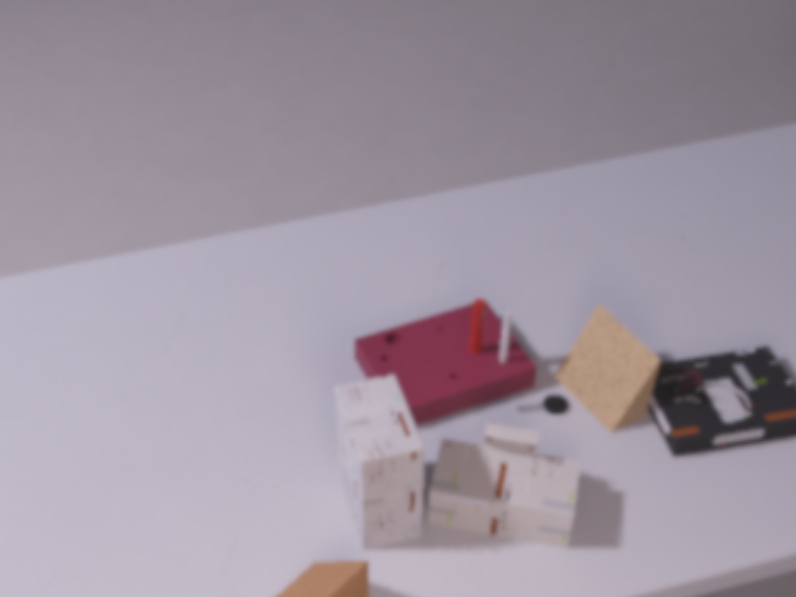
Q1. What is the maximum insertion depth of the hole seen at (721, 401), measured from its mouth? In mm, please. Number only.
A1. 5

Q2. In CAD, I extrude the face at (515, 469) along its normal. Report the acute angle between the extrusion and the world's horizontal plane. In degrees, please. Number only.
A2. 90

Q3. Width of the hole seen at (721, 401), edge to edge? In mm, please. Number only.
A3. 52

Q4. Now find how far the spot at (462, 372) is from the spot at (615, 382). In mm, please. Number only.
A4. 148

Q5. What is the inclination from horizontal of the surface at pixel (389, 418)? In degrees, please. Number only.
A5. 0

